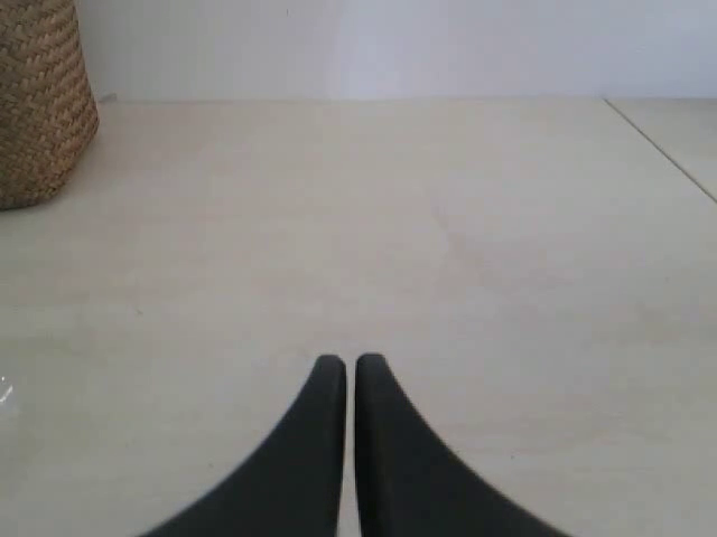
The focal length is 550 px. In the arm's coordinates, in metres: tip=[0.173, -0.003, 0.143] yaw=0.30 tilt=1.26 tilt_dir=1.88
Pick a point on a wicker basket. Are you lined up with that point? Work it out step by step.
Wicker basket: pixel (48, 111)
Going straight down, the gripper lands: below the image
Offset right in the image ~ -0.245 m
Offset up in the image ~ 0.343 m
Image right, in the arm's axes = (cos(yaw), sin(yaw)) = (cos(0.30), sin(0.30)) = (0.955, 0.296)
Image up, in the arm's axes = (-sin(yaw), cos(yaw)) = (-0.296, 0.955)
Move = offset right * image right + offset up * image up = -0.245 * (0.955, 0.296) + 0.343 * (-0.296, 0.955) = (-0.336, 0.255) m
Goal = tip + move = (0.173, -0.003) + (-0.336, 0.255) = (-0.163, 0.252) m
Distance to move = sqrt((-0.336)**2 + 0.255**2) = 0.422 m
Lined up (within 0.02 m)? 0.422 >= 0.02, so no
